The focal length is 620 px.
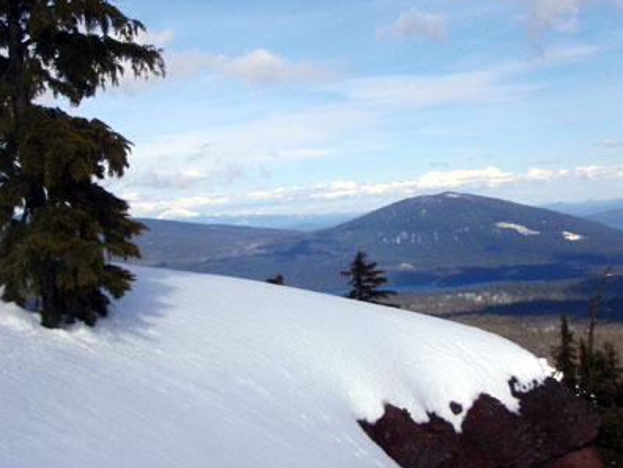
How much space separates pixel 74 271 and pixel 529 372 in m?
13.7

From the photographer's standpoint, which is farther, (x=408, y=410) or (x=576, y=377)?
(x=576, y=377)

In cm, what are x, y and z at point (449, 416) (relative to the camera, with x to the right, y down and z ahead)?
(335, 446, 1601)

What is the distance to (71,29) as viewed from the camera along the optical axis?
11.4 m

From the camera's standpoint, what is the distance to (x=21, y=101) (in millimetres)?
11248

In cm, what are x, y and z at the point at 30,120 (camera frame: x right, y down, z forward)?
(-486, -196, 1041)

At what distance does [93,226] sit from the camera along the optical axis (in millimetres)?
10800

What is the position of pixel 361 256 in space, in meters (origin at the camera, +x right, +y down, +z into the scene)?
(2.48, 1.09, 32.56)

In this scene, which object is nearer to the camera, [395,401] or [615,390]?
[395,401]

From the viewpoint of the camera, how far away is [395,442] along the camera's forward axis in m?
13.8

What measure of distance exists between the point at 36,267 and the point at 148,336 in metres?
2.76

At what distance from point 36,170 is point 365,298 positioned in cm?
2538

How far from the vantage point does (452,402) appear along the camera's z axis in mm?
16354

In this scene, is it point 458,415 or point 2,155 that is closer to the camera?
point 2,155

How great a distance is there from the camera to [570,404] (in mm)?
18632

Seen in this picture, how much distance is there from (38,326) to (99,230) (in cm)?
201

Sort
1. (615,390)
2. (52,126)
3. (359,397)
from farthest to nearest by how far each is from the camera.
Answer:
1. (615,390)
2. (359,397)
3. (52,126)

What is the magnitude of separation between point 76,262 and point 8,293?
1.88 meters

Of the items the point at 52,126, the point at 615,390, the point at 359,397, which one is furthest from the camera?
the point at 615,390

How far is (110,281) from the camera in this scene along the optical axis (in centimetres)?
1113

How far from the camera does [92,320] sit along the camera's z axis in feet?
39.4

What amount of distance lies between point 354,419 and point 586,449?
9072 mm

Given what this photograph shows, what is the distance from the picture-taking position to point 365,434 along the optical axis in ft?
43.3
